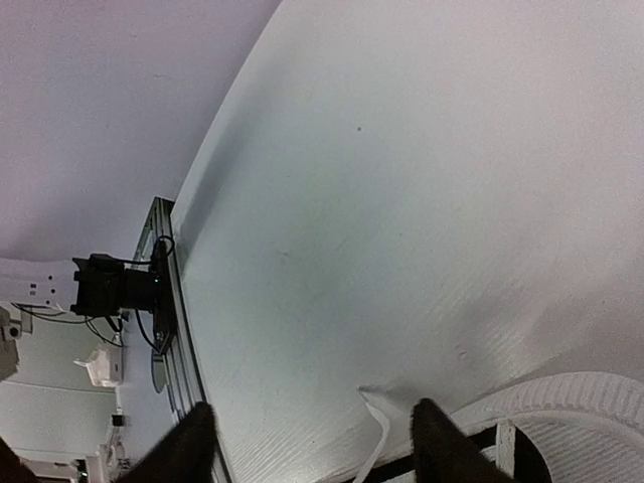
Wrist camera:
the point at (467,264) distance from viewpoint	16.6 centimetres
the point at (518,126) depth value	15.4 centimetres
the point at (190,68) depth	47.5 centimetres
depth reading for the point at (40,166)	46.7 centimetres
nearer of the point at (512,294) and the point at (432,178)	the point at (512,294)
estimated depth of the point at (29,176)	46.8 centimetres
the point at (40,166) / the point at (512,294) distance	67.6 centimetres
